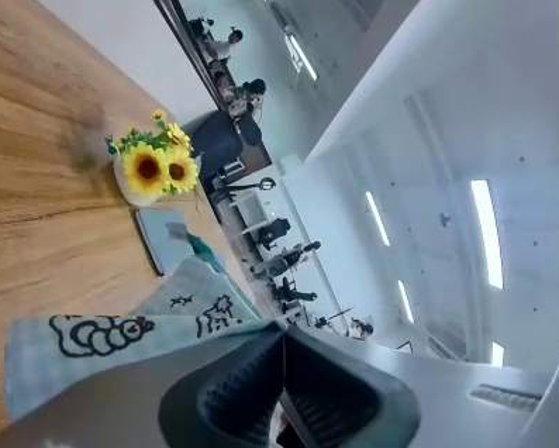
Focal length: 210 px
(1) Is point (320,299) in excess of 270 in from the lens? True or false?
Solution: False.
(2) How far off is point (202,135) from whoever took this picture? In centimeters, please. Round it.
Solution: Approximately 114 cm.
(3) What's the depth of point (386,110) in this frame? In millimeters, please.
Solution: Roughly 2950 mm from the viewpoint.
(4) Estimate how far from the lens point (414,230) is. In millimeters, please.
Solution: Approximately 3763 mm.
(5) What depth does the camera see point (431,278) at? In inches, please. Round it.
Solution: Roughly 147 in from the viewpoint.
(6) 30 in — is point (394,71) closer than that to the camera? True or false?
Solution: False.
